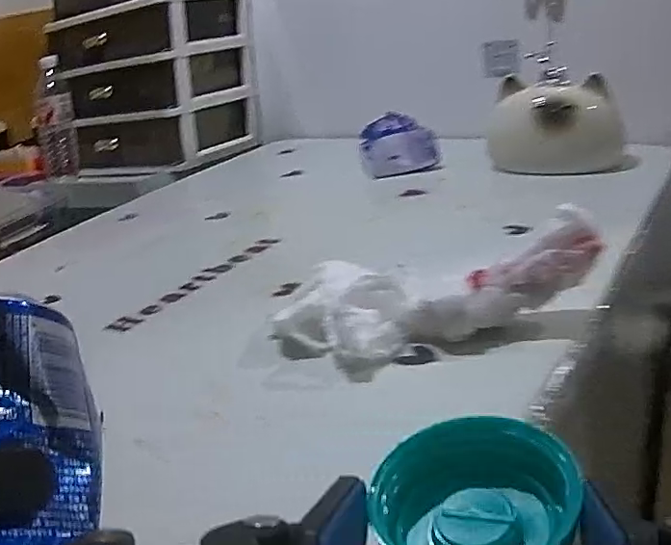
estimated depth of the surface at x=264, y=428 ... 40.0 centimetres
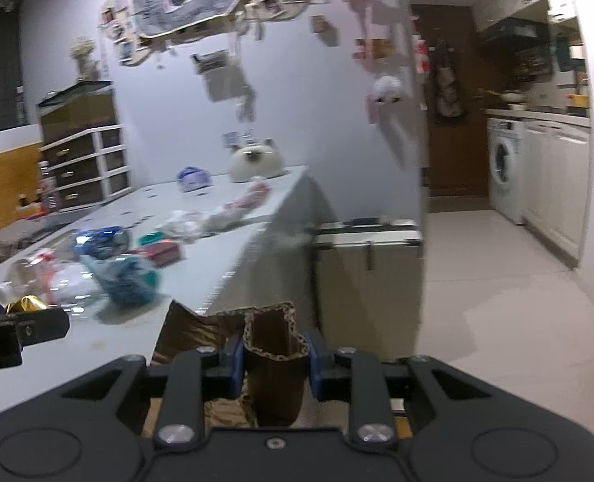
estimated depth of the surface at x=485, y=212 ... 270.0 centimetres
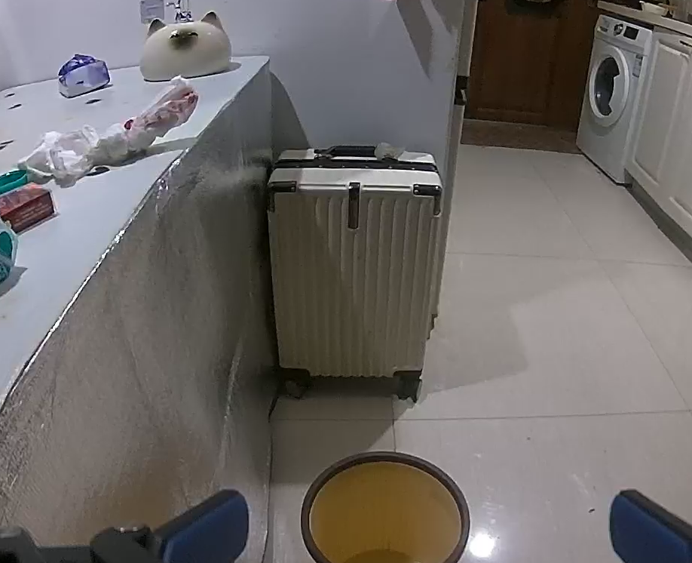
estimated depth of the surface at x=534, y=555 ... 94.1 centimetres
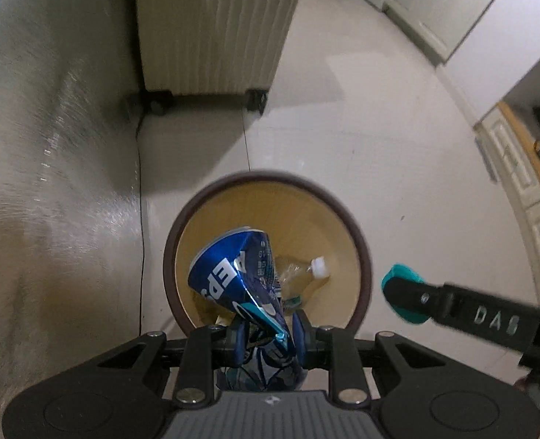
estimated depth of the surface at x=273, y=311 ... 12.5 centimetres
